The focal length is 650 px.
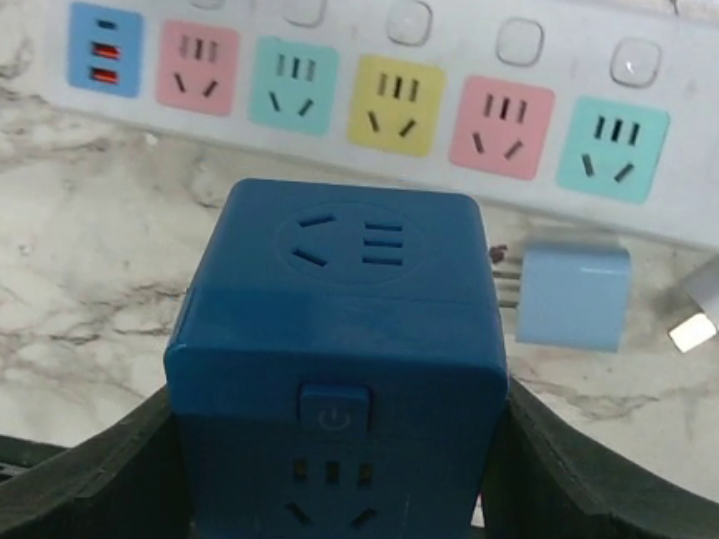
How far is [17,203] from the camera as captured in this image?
343mm

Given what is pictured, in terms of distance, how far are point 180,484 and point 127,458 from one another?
0.028 meters

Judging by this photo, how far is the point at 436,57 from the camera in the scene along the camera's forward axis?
0.818ft

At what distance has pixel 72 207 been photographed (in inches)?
13.20

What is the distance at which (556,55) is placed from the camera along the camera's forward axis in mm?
239

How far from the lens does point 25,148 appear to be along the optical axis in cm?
33.4

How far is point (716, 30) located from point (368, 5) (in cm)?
12.4

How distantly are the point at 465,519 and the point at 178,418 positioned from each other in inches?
2.37

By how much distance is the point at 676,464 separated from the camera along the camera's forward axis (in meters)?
0.292

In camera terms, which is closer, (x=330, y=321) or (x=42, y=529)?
(x=42, y=529)

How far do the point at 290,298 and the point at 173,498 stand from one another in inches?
1.65

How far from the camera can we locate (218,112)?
274mm

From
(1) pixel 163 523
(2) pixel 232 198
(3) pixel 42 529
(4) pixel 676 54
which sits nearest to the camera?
(3) pixel 42 529

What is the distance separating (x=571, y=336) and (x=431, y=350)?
0.170m

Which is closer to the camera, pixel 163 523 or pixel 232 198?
pixel 163 523

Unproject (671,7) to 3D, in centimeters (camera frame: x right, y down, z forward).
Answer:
(12.2, -10.2, 25.4)

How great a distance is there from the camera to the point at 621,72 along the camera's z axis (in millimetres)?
235

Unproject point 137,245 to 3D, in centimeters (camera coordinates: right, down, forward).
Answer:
(-11.1, -1.2, 33.1)

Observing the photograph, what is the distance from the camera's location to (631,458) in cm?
29.6

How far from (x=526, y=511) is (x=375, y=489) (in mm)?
32

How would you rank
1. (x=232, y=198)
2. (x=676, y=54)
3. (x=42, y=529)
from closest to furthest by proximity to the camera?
(x=42, y=529)
(x=232, y=198)
(x=676, y=54)

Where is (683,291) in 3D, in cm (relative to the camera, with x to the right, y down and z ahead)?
(13.9, 1.0, 27.5)

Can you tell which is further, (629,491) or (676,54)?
(676,54)
